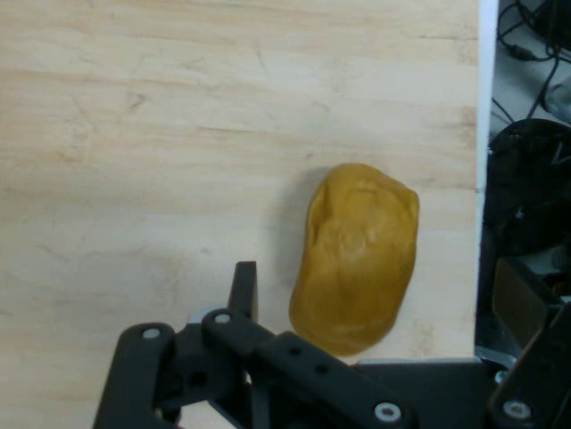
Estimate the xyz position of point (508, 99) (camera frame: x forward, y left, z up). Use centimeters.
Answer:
(93.7, -38.2, 19.7)

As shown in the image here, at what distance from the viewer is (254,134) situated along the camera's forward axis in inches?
11.91

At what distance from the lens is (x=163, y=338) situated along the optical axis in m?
0.127

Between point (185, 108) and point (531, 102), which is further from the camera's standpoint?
point (531, 102)

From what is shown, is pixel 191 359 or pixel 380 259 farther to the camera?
pixel 380 259

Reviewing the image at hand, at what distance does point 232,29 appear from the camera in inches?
12.29

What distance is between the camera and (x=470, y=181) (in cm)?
30.6

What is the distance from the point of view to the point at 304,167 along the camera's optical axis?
0.302m

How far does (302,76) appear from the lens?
0.310 meters

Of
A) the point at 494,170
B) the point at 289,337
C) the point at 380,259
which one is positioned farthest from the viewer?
the point at 494,170

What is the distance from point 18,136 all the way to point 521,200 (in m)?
0.637

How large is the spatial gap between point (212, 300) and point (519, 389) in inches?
8.08

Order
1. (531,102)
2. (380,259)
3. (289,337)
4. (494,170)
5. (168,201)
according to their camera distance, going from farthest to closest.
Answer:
(531,102)
(494,170)
(168,201)
(380,259)
(289,337)

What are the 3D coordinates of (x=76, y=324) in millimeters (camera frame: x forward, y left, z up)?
(281, 108, -57)

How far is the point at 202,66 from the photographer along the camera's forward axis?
30.7 cm

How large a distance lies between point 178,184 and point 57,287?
82mm

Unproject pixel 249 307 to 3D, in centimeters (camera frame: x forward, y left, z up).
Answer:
(14.9, 1.0, -2.6)

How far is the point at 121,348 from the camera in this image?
0.122 metres

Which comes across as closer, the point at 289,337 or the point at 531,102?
the point at 289,337

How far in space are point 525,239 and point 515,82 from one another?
1.185 feet

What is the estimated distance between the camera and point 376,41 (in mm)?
316

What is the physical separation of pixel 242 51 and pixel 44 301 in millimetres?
173
